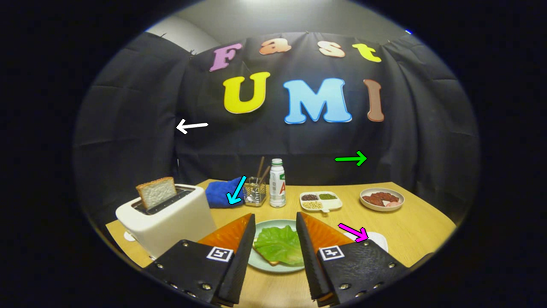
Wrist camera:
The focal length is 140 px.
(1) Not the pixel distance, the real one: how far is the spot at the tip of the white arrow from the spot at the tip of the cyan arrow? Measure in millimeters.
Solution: I'd say 861 mm.
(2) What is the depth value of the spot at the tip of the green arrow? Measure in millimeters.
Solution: Estimated at 691 mm.
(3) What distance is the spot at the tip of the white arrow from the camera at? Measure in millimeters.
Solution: Around 878 mm.
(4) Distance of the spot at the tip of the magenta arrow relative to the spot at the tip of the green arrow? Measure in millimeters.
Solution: Estimated: 556 mm.
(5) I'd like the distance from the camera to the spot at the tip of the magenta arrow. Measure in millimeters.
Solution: Roughly 266 mm from the viewpoint.
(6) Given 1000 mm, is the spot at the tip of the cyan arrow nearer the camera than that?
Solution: Yes
